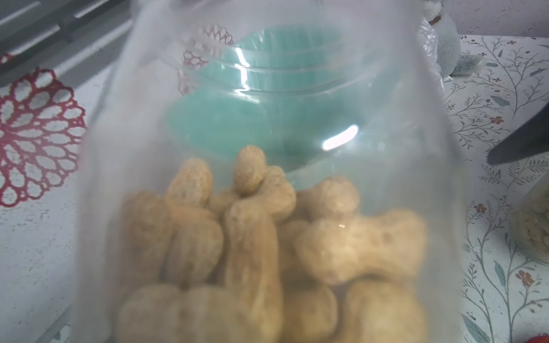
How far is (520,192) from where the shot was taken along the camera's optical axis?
1.198 ft

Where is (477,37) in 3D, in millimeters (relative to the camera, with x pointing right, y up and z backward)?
(465, 291, -572)

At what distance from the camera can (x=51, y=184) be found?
0.336 m

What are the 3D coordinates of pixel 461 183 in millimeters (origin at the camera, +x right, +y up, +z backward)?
(289, -17, -391)

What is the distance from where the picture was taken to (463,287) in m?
0.317

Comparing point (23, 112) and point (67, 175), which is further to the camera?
point (67, 175)

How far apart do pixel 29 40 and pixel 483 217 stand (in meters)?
0.593

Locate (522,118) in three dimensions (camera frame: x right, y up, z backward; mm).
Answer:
(418, 85, -431)

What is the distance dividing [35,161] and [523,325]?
2.108ft

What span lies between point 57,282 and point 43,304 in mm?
39

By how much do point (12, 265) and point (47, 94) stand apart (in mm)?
252

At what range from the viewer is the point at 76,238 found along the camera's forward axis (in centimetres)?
37.2

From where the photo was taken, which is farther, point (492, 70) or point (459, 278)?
point (492, 70)

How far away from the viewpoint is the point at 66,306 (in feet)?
1.350

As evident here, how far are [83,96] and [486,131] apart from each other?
0.664 meters

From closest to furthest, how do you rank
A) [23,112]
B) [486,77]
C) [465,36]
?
[23,112] → [486,77] → [465,36]

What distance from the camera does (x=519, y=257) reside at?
322 millimetres

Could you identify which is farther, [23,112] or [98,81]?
[98,81]

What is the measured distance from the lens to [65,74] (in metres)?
0.307

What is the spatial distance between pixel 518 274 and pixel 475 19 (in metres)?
0.577

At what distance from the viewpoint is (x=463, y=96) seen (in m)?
0.486

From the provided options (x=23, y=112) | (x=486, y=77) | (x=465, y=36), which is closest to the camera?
(x=23, y=112)

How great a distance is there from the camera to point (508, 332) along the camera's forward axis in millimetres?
286
